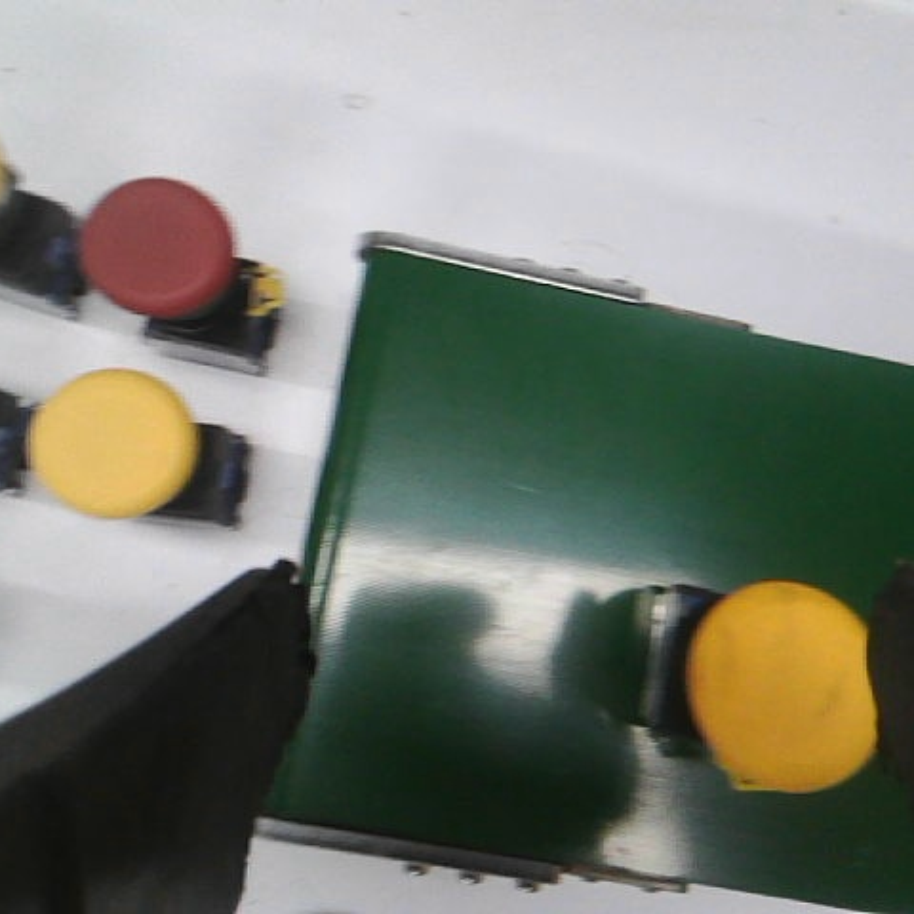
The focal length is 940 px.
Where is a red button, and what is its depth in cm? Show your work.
Pixel: (157, 237)
Edge pixels: (102, 201), (218, 296)
Size in the image = √((218 − 102)² + (296 − 201)²) = 150 px
Physical size ≈ 3.8 cm
Depth = focal length × physical size ÷ size in the image = 940 × 3.8 ÷ 150 = 23.8 cm
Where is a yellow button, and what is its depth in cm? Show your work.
Pixel: (113, 438)
Edge pixels: (66, 385), (164, 503)
Size in the image = √((164 − 66)² + (503 − 385)²) = 153 px
Physical size ≈ 3.8 cm
Depth = focal length × physical size ÷ size in the image = 940 × 3.8 ÷ 153 = 23.3 cm
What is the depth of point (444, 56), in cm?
35.3
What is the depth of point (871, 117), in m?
0.379
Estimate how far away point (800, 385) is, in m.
0.273
